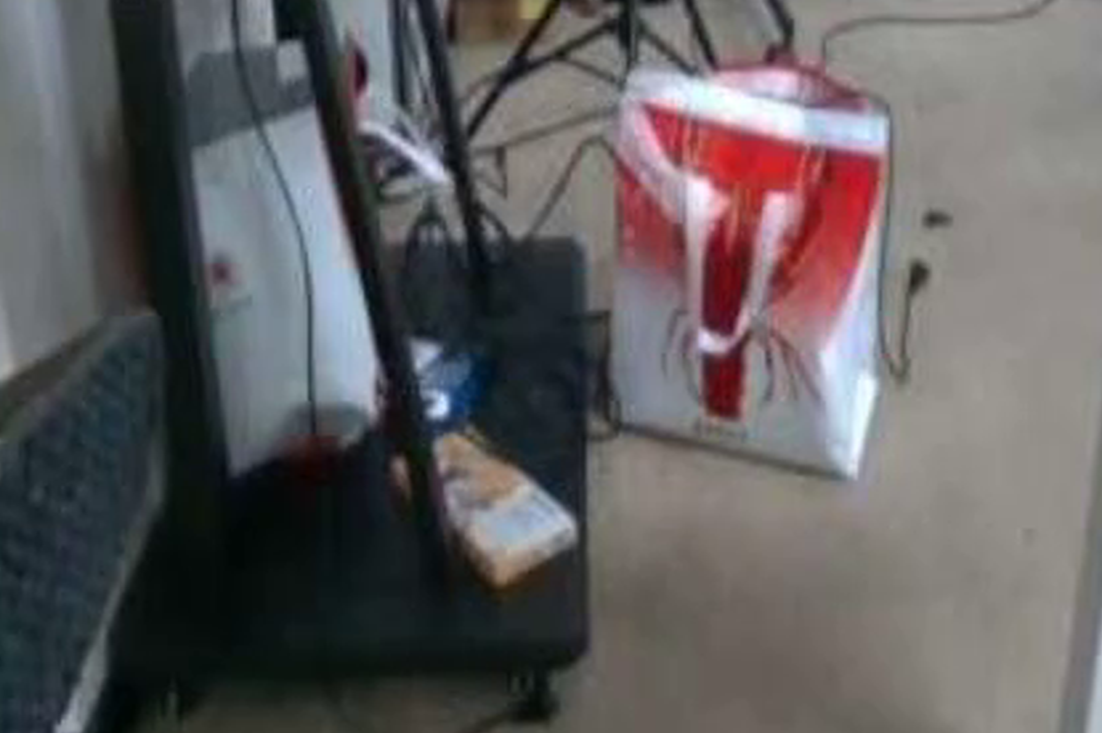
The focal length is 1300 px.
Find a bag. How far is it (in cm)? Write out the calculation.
Pixel: (752, 171)
Edges: (617, 263), (877, 274)
Apparent size = sqrt((877 - 617)**2 + (274 - 263)**2) = 260 px
True size ~ 27.2 cm
Depth = focal length * true size / apparent size = 1300 * 27.2 / 260 = 136.0 cm
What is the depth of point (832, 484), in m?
1.369
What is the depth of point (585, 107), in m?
2.213
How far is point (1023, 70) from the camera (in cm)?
235.9
